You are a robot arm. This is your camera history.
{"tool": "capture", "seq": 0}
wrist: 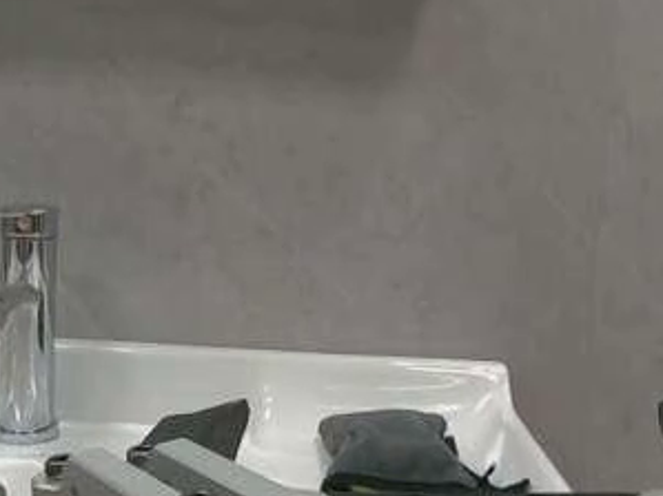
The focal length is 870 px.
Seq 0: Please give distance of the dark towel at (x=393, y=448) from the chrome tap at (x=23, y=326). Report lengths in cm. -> 30.9cm
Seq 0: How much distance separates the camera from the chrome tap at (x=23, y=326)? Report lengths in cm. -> 69.4cm
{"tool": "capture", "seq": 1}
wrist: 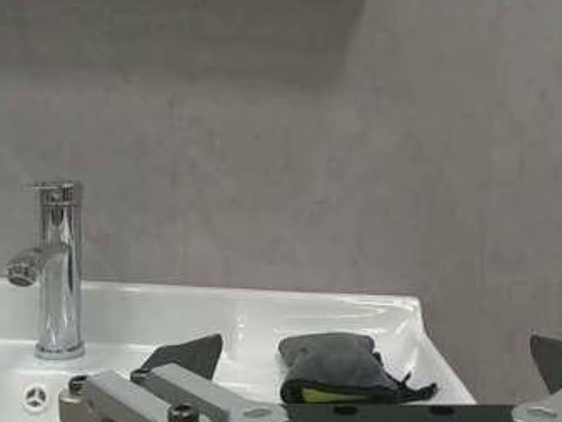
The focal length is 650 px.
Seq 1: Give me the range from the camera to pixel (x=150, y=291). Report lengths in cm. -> 76.3cm
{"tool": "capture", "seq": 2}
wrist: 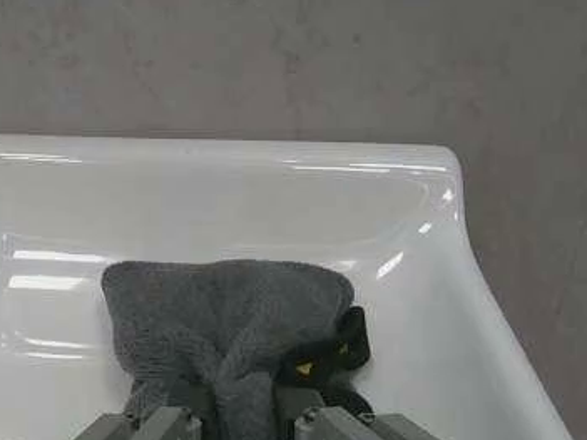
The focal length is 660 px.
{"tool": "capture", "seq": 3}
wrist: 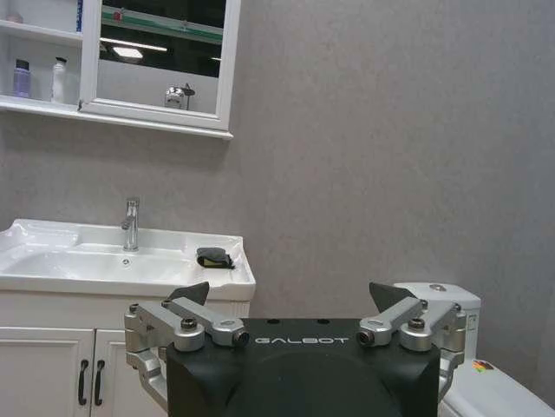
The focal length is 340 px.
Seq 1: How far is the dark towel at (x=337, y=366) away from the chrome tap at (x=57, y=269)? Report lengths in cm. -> 31.3cm
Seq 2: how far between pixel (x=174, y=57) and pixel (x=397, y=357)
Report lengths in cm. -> 15.5cm
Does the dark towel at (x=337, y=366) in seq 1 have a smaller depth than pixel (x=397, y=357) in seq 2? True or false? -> false
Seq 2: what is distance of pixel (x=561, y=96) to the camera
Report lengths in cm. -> 30.4cm
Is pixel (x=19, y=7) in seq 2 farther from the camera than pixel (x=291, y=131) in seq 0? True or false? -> false
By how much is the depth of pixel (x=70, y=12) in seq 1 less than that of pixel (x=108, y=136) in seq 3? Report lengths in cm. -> 41.8cm
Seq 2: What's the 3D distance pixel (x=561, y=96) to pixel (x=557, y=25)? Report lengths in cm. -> 3.1cm
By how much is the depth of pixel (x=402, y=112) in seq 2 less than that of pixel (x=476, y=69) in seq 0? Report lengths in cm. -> 45.3cm
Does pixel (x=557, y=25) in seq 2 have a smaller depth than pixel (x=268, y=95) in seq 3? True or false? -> true
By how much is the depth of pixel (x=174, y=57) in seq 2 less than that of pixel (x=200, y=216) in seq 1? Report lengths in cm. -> 49.3cm
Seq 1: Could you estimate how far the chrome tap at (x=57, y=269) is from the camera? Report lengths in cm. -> 69.7cm
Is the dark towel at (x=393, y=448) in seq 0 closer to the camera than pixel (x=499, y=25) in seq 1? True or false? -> true
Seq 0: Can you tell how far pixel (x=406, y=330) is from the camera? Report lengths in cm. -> 77.6cm
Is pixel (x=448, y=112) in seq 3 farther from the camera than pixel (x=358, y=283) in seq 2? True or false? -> true
